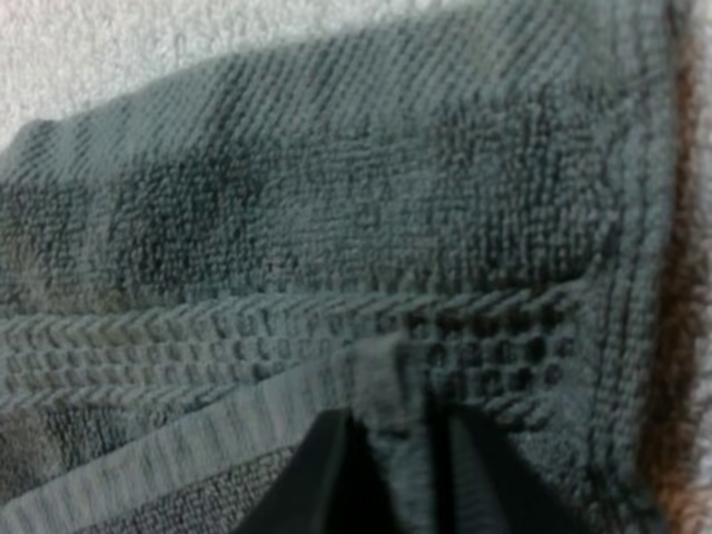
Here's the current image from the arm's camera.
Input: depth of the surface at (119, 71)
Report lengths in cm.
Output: about 16.4 cm
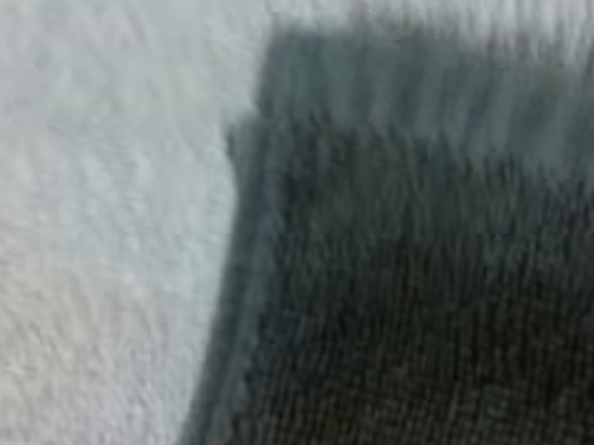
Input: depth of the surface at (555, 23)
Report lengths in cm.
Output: about 17.7 cm
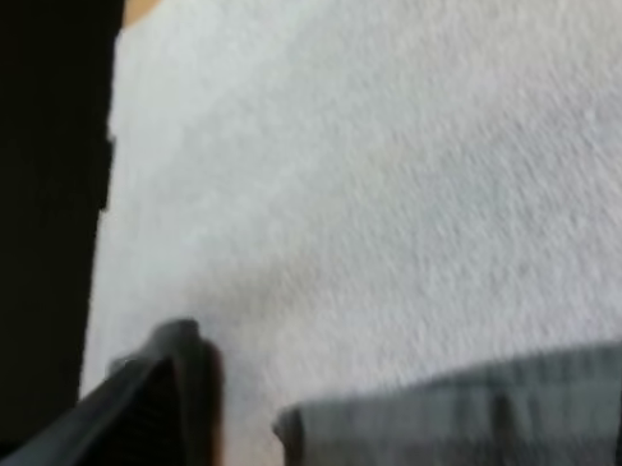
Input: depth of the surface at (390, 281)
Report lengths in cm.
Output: about 34.7 cm
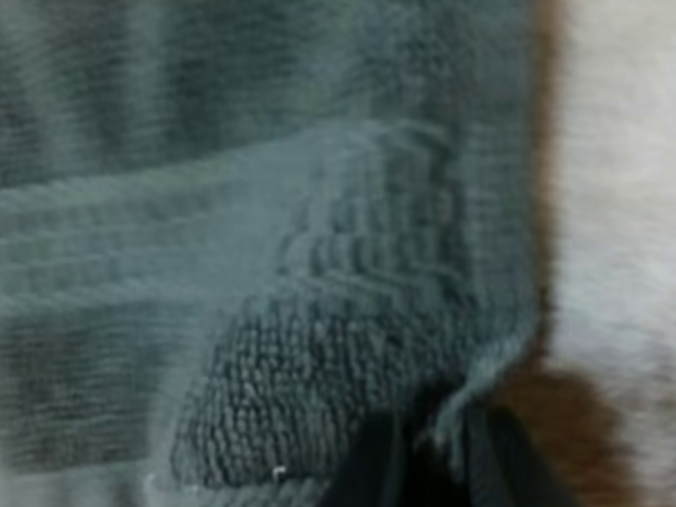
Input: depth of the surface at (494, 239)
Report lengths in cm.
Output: about 11.5 cm
